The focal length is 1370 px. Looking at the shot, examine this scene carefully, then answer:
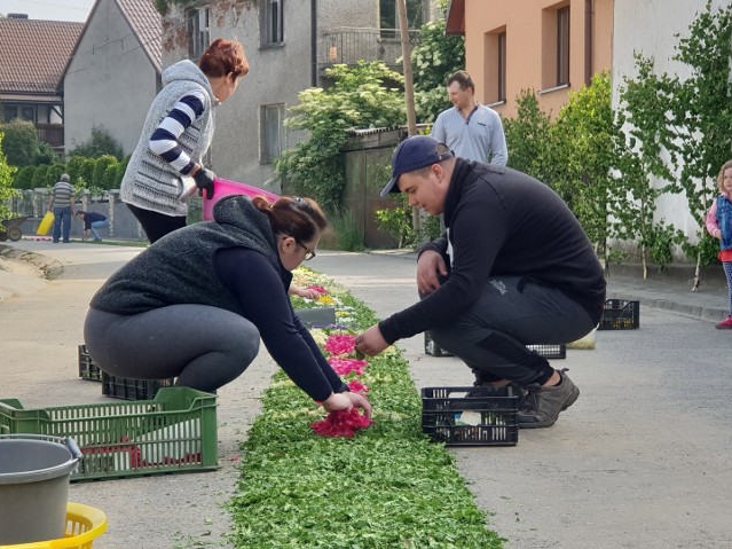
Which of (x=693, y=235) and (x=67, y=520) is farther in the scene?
(x=693, y=235)

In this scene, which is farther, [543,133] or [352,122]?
[352,122]

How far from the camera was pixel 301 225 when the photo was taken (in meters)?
6.02

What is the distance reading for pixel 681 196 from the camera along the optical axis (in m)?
18.0

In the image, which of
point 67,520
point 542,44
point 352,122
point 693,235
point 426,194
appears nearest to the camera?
point 67,520

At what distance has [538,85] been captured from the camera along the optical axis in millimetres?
26989

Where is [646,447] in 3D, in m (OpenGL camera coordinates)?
(1.30, -0.80, -6.31)

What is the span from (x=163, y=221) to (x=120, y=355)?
2005 mm

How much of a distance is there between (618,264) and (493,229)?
14.1 metres

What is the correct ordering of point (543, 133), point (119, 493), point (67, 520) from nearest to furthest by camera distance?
point (67, 520)
point (119, 493)
point (543, 133)

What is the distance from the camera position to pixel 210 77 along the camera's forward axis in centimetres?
833

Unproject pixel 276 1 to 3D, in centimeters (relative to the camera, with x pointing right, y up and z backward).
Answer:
(-269, 822, -4154)

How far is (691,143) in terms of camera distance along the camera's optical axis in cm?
1675

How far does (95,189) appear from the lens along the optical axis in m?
51.7

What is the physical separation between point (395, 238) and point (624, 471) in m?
26.0

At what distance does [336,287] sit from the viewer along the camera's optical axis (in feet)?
54.1

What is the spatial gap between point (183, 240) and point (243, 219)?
1.02 ft

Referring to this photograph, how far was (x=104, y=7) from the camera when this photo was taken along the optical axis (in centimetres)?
6102

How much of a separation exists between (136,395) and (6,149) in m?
56.5

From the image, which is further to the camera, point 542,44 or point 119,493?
point 542,44

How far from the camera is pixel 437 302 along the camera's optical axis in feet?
20.5

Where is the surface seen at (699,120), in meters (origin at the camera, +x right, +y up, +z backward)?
(4.09, 1.88, -16.76)

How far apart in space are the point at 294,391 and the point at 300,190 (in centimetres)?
2943
